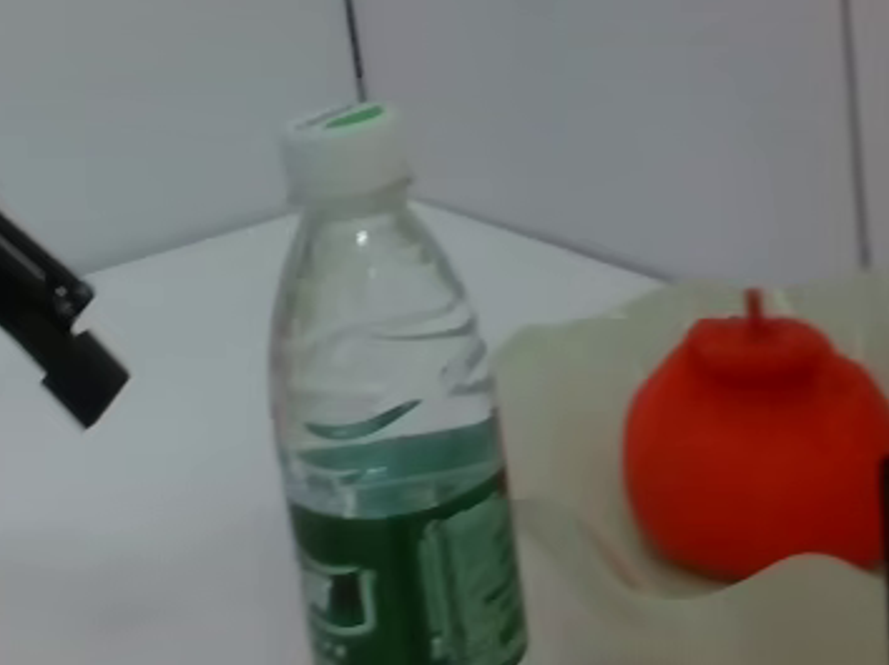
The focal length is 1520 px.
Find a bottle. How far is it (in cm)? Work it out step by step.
Pixel: (387, 437)
Edges: (278, 432), (492, 403)
Span in pixels = √((492 - 278)² + (432 - 403)²) = 216 px
Actual span ≈ 5.5 cm
Distance from the camera = focal length · actual span / span in pixels = 1520 · 5.5 / 216 = 38.7 cm
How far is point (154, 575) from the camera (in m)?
0.539
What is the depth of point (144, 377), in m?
0.728
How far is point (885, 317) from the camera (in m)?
0.540
